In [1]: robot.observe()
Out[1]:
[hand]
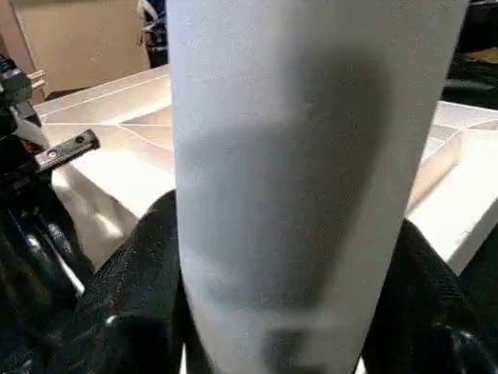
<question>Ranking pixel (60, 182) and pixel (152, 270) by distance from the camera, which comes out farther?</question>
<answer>Pixel (60, 182).</answer>
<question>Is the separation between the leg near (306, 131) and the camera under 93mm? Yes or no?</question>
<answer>Yes.</answer>
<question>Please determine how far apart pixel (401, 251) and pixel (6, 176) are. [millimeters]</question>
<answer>234mm.</answer>
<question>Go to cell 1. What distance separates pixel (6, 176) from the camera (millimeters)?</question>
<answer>225mm.</answer>
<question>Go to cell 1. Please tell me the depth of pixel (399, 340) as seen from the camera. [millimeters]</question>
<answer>70mm.</answer>
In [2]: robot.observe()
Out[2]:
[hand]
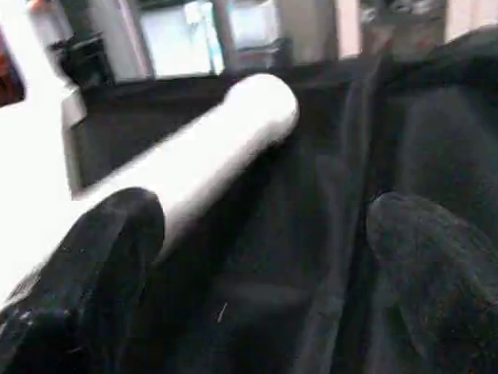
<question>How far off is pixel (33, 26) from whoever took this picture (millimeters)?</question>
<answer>424mm.</answer>
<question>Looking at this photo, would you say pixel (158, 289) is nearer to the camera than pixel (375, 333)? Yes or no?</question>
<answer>No.</answer>
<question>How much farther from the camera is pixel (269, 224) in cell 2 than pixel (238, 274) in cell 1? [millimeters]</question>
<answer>173mm.</answer>
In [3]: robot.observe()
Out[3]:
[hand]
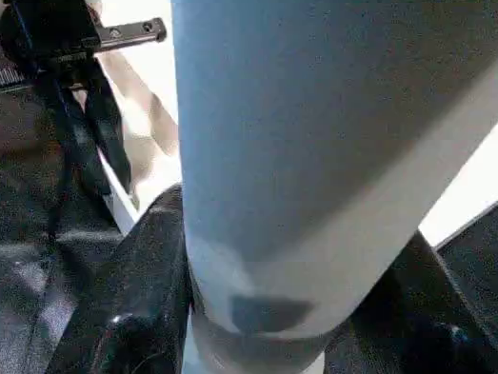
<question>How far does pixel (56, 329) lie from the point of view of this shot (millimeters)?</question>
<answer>173mm.</answer>
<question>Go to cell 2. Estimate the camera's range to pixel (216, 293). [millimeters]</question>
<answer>196mm.</answer>
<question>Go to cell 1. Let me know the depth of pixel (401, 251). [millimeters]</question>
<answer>77mm.</answer>
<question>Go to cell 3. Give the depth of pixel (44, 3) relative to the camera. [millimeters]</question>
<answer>191mm.</answer>
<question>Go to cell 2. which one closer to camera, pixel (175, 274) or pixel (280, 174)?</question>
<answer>Pixel (175, 274).</answer>
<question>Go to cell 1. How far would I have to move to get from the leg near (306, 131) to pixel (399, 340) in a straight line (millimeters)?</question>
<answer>45mm.</answer>
